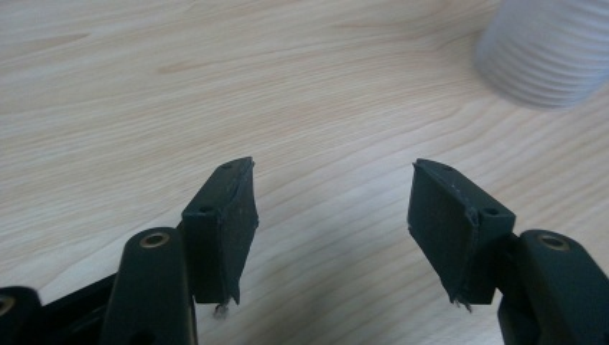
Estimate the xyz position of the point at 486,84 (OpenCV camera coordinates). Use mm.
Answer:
(107, -52, 182)

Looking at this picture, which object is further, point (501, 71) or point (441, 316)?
point (501, 71)

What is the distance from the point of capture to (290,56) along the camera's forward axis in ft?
0.62

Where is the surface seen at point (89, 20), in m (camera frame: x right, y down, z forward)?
(-0.139, -0.098, 0.200)

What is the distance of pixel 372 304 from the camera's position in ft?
0.38

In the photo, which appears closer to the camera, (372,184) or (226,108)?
(372,184)

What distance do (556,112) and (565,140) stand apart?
0.02 m

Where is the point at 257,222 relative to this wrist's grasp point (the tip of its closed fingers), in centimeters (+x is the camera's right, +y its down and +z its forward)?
(-2.9, 1.3, 1.5)

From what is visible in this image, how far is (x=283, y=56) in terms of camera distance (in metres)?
0.19

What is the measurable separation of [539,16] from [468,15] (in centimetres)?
7.2

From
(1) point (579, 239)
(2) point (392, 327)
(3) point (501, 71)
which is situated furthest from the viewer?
(3) point (501, 71)

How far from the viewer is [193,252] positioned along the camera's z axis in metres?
0.07

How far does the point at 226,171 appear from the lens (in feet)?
0.30

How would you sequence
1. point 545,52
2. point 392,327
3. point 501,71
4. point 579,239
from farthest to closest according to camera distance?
point 501,71 → point 545,52 → point 579,239 → point 392,327

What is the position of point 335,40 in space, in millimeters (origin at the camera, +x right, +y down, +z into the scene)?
(19, -84, 198)

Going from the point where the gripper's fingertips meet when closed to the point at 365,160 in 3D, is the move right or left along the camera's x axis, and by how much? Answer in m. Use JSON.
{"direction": "right", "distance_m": 0.020}

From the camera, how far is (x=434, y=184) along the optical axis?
8.8cm

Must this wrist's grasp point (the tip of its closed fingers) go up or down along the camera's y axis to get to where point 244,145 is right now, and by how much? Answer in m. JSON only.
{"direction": "up", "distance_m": 0.020}

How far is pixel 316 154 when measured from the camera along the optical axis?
0.491 ft

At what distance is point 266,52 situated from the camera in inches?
7.45

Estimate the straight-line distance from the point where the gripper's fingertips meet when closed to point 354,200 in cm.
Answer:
2.7

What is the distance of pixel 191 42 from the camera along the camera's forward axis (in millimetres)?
192

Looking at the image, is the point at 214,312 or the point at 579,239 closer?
the point at 214,312

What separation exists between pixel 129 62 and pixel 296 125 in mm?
107

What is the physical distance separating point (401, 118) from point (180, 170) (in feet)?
0.37

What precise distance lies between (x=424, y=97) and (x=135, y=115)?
155mm

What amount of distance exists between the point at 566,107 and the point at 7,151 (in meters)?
0.28
